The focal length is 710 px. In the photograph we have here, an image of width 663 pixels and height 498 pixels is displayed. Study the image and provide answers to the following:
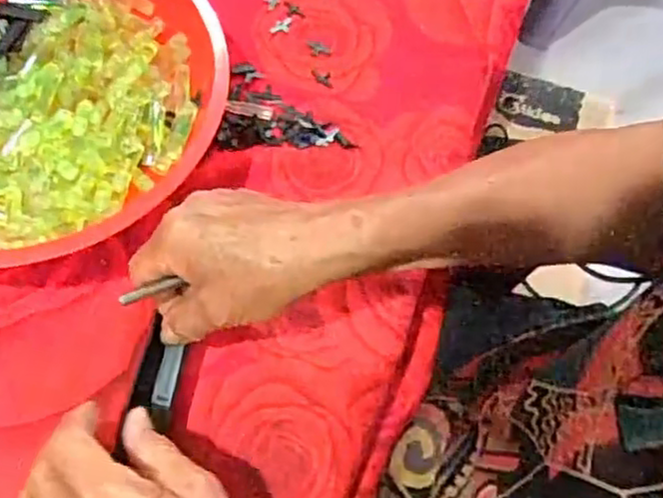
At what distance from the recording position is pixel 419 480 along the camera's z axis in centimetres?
41.8

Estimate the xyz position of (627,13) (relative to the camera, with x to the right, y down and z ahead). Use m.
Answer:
(0.500, -0.403, 1.236)

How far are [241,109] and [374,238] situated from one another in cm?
19.7

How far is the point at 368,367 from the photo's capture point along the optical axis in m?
0.434

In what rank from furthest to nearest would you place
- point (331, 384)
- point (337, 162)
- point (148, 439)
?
point (337, 162), point (331, 384), point (148, 439)

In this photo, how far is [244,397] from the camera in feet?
1.343

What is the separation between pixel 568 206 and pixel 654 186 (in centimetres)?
4.1

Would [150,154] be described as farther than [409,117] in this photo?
No

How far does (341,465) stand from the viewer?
15.82 inches

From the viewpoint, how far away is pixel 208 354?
0.413 m

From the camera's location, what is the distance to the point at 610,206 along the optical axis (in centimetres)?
36.7

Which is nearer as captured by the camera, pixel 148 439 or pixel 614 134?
pixel 148 439

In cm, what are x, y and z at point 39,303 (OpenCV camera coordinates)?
(-17.2, 3.2, 40.7)

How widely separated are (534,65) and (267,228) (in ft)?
3.304

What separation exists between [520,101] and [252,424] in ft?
2.164

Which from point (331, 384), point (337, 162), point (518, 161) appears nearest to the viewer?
point (518, 161)

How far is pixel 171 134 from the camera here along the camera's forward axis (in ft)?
1.412

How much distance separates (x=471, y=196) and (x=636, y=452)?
136mm

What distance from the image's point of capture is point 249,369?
0.414 m

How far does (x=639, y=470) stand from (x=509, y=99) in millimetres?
724

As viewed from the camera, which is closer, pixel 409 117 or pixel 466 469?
pixel 466 469

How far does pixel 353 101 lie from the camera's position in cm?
51.0

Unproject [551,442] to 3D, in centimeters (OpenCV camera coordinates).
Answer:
(9.0, 7.9, 32.0)
